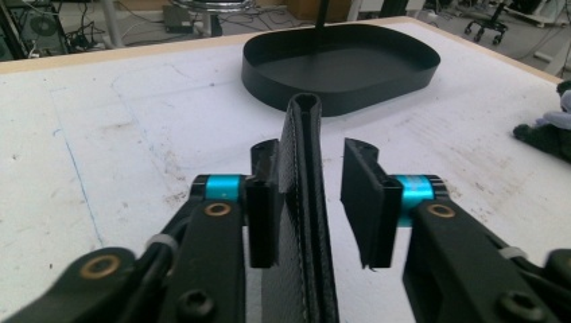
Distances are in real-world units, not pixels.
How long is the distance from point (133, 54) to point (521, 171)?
1.457 ft

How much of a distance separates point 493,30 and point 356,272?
410.8 centimetres

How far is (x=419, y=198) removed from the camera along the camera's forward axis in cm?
8.1

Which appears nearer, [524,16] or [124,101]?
[124,101]

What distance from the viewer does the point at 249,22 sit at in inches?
90.72

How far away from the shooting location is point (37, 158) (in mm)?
213

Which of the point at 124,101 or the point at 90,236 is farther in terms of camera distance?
the point at 124,101

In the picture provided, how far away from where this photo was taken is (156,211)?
19.3cm

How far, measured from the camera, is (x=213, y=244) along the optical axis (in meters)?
0.062

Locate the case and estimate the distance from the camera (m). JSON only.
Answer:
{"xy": [303, 202], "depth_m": 0.093}

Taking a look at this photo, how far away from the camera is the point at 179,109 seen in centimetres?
28.1

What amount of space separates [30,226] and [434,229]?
0.710ft

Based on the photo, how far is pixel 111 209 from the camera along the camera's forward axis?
0.624 ft

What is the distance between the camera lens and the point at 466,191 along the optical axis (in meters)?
0.251

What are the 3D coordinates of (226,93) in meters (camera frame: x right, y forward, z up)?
(-0.062, 0.315, 0.072)

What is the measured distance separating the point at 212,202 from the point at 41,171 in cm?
19.9

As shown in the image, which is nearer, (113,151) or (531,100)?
(113,151)

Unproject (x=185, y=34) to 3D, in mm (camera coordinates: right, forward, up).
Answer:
(-652, 1911, 832)
